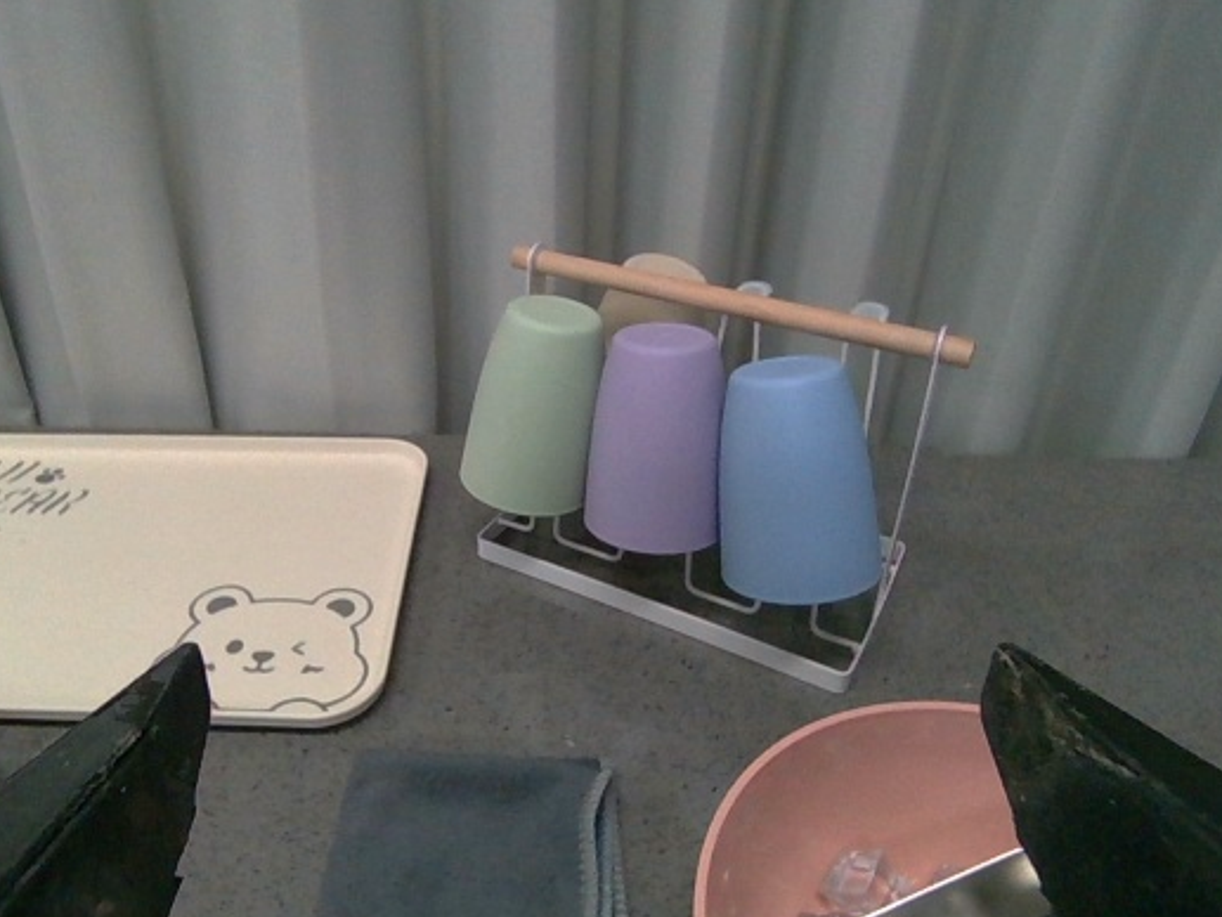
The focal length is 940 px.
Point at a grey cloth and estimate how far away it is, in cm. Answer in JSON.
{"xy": [464, 885], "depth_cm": 38.3}
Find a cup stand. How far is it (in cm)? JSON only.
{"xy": [689, 620], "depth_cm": 52.7}
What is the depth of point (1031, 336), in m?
0.66
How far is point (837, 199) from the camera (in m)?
0.64
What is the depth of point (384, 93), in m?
0.61
